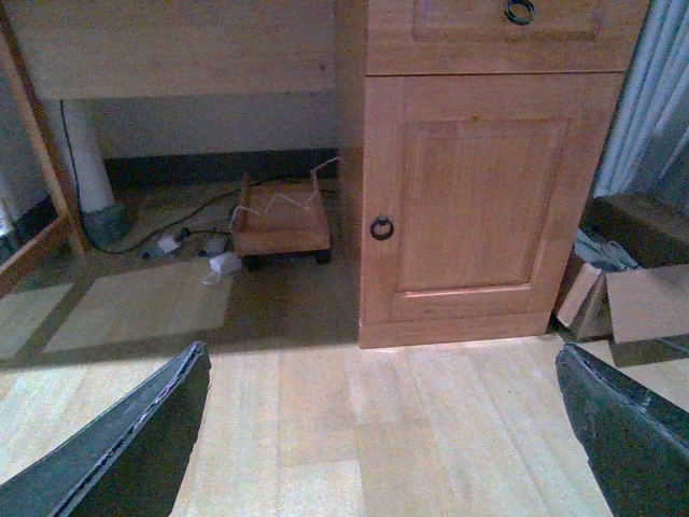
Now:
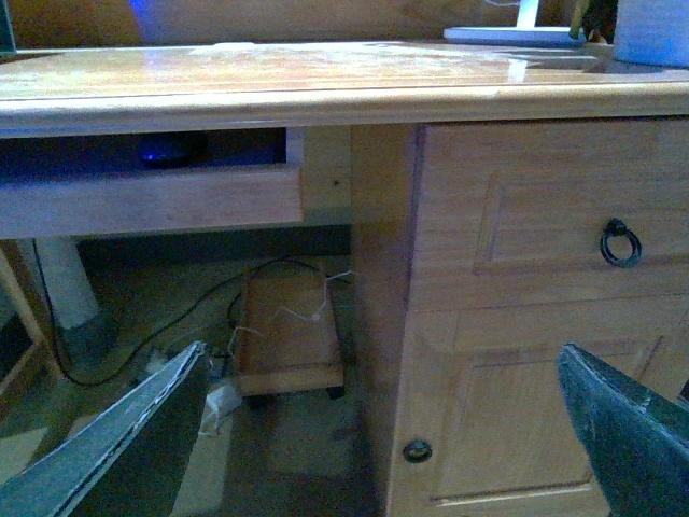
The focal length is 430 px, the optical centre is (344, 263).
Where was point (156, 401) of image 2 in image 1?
on the gripper
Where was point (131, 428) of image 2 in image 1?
on the gripper
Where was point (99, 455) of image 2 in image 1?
on the gripper
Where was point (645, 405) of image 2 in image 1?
on the gripper
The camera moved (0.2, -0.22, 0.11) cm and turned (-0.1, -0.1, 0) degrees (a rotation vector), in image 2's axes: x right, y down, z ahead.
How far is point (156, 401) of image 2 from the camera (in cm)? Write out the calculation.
Same point in image 1: it moves with the camera, so can't triangulate
Depth by eye ~ 7.7 cm
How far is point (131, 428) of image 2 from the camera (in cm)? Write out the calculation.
Same point in image 1: it moves with the camera, so can't triangulate
Depth by eye ~ 7.1 cm
